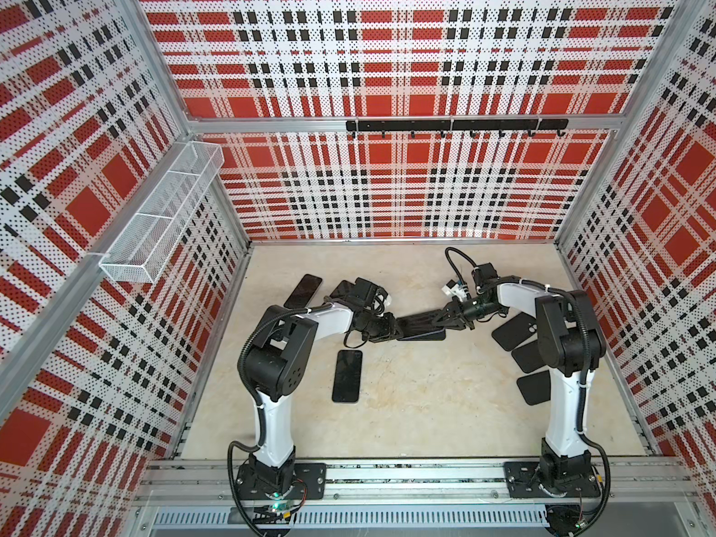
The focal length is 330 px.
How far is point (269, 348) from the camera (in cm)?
55.4
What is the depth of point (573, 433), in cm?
62.5
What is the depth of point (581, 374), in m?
0.58
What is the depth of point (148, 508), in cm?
72.5
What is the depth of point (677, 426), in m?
0.78
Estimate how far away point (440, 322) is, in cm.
93.6
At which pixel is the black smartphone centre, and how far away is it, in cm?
(346, 389), 88.3 cm
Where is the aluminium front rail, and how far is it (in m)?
(393, 494), 0.742 m
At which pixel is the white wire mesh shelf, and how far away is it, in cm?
(139, 254), 69.2 cm
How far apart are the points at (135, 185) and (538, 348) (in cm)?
92.0
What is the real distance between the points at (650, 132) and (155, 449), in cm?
145.8
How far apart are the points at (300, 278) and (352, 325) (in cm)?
43.6
